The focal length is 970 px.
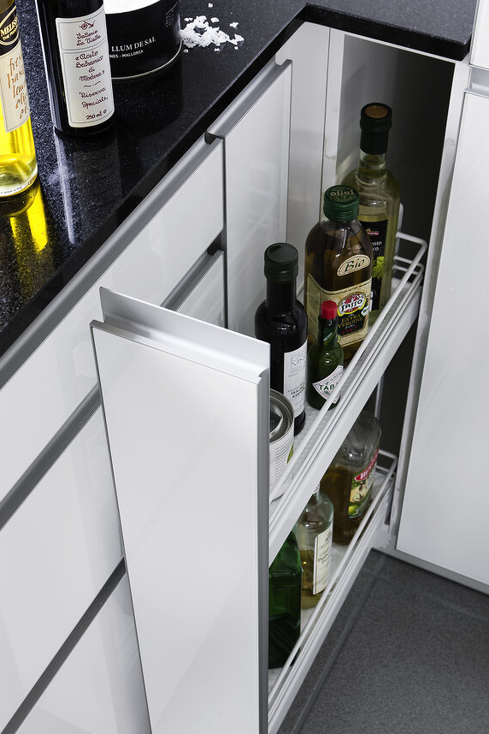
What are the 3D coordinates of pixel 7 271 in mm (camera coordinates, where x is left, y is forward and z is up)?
(214, 889, 86)

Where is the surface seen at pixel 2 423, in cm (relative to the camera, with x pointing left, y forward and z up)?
(22, 87, -5)

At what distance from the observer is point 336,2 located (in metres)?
1.20

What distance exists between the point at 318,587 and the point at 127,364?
742mm

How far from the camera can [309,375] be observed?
1.33 meters

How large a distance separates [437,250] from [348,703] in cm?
80

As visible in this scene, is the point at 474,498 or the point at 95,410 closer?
the point at 95,410

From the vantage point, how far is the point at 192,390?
881 mm

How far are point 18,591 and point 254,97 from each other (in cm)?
62

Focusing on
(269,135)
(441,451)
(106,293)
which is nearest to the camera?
(106,293)

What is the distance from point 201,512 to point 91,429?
5.8 inches

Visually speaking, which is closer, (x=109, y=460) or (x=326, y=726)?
(x=109, y=460)

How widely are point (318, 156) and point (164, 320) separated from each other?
609mm

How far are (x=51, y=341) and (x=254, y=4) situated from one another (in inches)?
21.7

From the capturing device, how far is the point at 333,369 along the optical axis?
1.31 meters

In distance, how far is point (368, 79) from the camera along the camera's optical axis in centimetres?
140

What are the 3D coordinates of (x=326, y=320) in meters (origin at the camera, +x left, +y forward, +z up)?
(-0.10, 1.23, 0.06)

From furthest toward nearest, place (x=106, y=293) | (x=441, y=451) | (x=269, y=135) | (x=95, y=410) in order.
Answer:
(x=441, y=451) > (x=269, y=135) > (x=95, y=410) > (x=106, y=293)

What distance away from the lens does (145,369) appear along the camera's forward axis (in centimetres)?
90

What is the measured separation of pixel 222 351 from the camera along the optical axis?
2.78ft

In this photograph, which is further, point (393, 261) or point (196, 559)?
point (393, 261)

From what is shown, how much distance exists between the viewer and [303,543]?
145cm

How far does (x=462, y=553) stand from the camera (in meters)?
1.69
